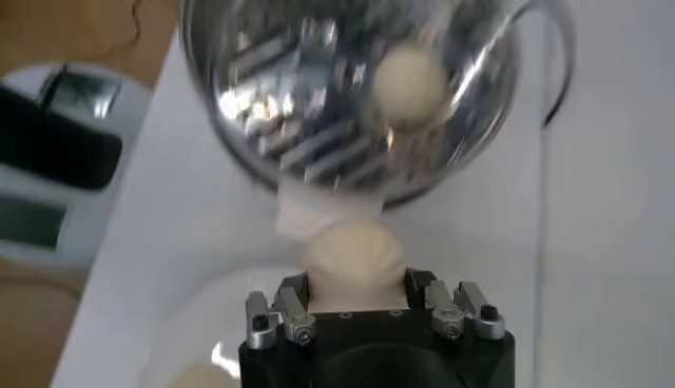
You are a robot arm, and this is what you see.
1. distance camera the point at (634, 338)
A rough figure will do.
52 cm
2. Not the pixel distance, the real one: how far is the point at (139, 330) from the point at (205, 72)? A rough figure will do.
32 cm
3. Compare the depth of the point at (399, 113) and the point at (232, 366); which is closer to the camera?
the point at (399, 113)
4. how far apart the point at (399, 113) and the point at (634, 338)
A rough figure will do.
52 cm
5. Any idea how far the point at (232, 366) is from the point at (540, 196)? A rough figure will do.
52 cm
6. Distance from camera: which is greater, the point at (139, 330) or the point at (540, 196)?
the point at (540, 196)
